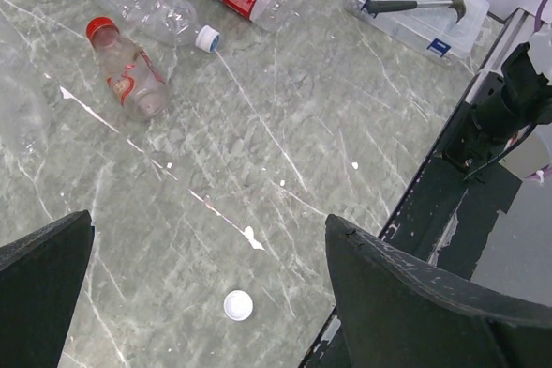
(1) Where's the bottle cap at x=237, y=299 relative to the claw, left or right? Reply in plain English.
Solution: Right.
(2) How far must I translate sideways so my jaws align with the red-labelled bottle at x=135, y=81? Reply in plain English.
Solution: Around 10.2 cm left.
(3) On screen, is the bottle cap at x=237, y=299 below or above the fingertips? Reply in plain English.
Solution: The bottle cap at x=237, y=299 appears below the fingertips in the photo.
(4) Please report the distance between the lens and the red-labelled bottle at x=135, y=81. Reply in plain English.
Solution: Close to 47.8 cm.
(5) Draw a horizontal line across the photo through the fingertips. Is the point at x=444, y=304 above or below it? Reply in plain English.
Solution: The point at x=444, y=304 appears below the fingertips in the photo.
